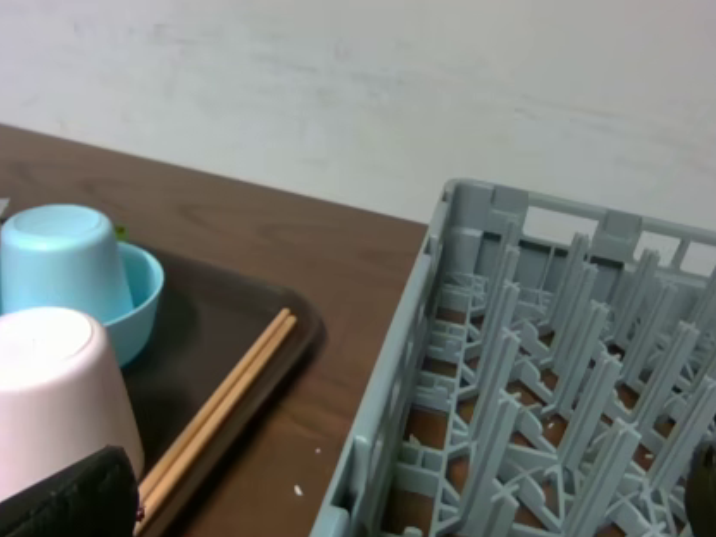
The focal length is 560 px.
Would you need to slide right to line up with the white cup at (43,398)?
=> no
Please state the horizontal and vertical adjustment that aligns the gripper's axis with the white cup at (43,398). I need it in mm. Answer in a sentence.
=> Aligning the claw with the white cup at (43,398) in the gripper frame takes 138 millimeters left and 56 millimeters down.
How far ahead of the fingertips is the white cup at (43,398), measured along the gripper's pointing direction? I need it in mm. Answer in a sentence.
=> Depth-wise, along the approach, the white cup at (43,398) lies in front of the fingers by 105 millimeters.
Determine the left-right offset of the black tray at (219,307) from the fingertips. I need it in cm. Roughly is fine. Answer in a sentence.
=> The lateral move that lines the hand up with the black tray at (219,307) is 14 centimeters left.
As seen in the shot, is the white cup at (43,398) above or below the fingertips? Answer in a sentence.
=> The white cup at (43,398) appears above the fingertips in the shot.
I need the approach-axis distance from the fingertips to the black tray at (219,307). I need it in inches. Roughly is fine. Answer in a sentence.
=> For the fingertips to be even with the black tray at (219,307), the arm must advance 12 inches.
